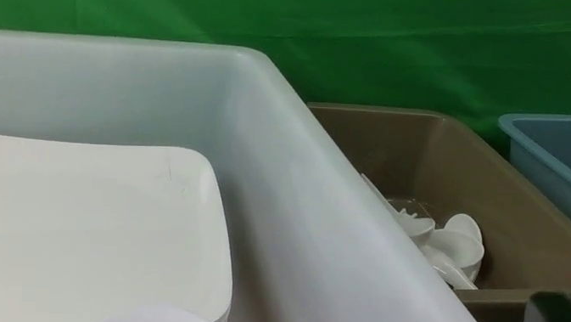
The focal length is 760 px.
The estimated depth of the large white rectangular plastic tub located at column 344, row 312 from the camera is 17.9 inches.
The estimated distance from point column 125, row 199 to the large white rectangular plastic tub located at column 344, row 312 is 8.1 inches.
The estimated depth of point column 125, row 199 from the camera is 22.7 inches.
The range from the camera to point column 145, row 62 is 24.3 inches.
